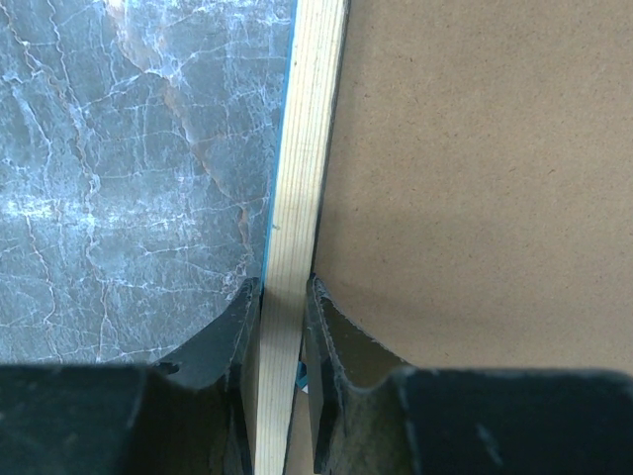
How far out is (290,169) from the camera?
134 millimetres

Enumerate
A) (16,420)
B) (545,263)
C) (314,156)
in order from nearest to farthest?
(16,420) → (314,156) → (545,263)

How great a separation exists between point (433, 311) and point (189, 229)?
0.309 feet

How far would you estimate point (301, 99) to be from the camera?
130mm

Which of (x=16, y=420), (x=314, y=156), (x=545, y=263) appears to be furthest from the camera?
(x=545, y=263)

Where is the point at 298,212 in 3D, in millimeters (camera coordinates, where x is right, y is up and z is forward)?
(-6, 8, 137)

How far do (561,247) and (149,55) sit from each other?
0.158m

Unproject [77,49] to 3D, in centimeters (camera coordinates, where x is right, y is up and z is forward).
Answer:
(-7.8, 6.1, 13.3)

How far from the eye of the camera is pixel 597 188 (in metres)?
0.156

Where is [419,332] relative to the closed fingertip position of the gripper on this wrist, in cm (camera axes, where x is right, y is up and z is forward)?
(5.0, -1.8, 1.3)

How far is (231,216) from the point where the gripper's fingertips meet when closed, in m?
0.032

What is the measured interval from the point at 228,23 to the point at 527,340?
158mm

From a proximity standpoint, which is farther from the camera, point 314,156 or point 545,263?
point 545,263

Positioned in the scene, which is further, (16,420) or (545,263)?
(545,263)

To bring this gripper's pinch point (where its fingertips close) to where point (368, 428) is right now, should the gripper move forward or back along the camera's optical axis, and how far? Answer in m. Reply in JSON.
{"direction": "back", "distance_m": 0.103}

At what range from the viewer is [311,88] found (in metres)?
0.129

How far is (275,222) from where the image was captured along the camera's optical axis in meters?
0.137

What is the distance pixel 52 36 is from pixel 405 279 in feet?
0.470

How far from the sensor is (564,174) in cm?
15.4

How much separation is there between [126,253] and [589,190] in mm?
167

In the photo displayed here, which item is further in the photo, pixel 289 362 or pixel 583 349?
pixel 583 349

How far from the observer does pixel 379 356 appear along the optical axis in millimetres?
82

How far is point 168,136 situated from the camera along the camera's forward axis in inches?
5.64

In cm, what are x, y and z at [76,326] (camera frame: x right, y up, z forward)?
(-9.0, -3.3, 15.4)

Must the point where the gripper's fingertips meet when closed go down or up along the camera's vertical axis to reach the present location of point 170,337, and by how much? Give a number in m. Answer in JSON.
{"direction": "down", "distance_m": 0.021}

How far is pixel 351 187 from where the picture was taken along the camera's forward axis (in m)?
0.146

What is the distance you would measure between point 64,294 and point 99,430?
143mm
